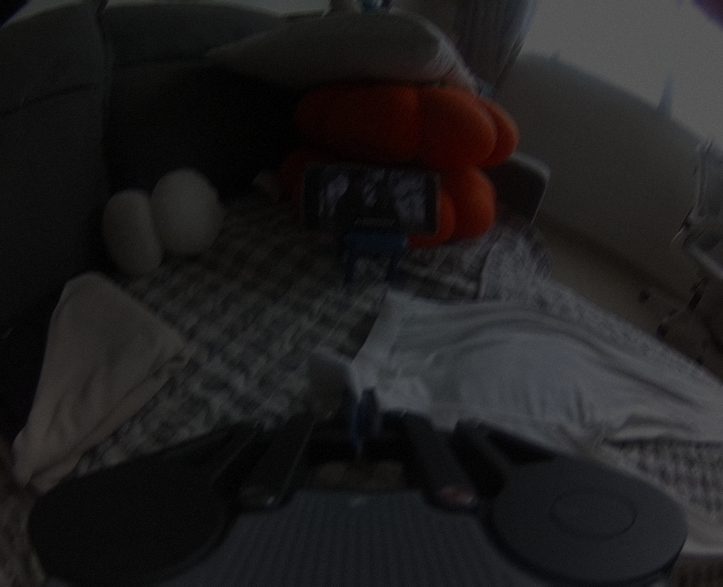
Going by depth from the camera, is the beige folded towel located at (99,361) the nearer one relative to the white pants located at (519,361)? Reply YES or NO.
YES
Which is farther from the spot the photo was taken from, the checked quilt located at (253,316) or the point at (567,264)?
point at (567,264)
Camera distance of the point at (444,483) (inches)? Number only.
2.5
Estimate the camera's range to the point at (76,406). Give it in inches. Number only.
7.0
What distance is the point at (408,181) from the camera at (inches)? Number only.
14.6
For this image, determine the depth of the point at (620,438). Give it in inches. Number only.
9.3
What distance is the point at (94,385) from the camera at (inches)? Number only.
7.6
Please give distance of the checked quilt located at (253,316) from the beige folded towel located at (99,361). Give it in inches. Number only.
6.4
